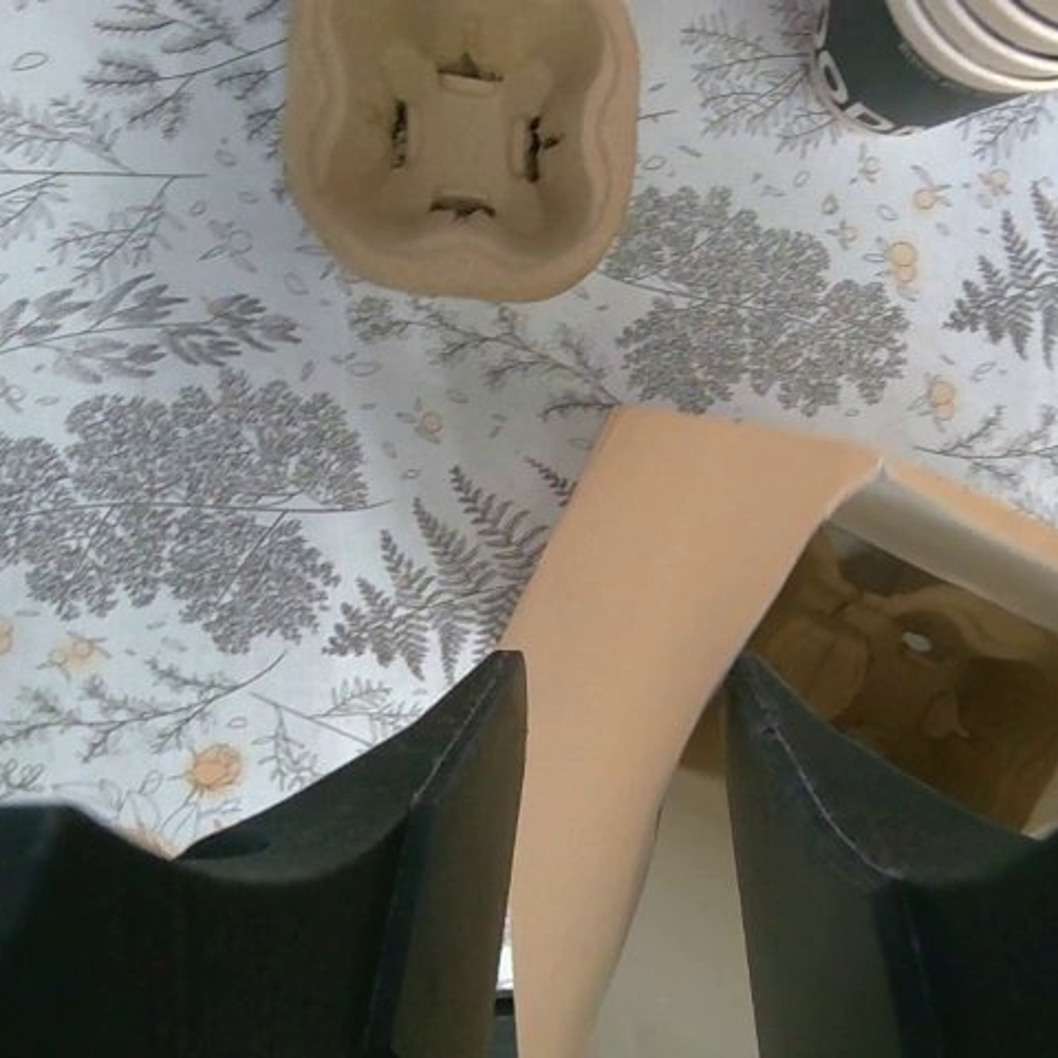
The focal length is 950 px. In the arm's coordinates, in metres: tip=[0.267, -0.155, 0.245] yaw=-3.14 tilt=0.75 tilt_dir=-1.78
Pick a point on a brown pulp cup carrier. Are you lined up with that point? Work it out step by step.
Brown pulp cup carrier: pixel (459, 98)
Going straight down, the gripper lands at: (523, 503)
Gap right in the image: about -0.022 m
Gap up in the image: about 0.143 m
Image right, in the arm's axes = (cos(yaw), sin(yaw)) = (cos(-3.14), sin(-3.14)) = (-1.000, -0.002)
Image up, in the arm's axes = (-sin(yaw), cos(yaw)) = (0.002, -1.000)
Move = gap right * image right + gap up * image up = -0.022 * (-1.000, -0.002) + 0.143 * (0.002, -1.000) = (0.022, -0.143) m
Goal = tip + move = (0.267, -0.155) + (0.022, -0.143) = (0.289, -0.298) m
Distance to move = sqrt(0.022^2 + (-0.143)^2) = 0.145 m
Lined up (within 0.02 m)? 0.145 >= 0.02, so no
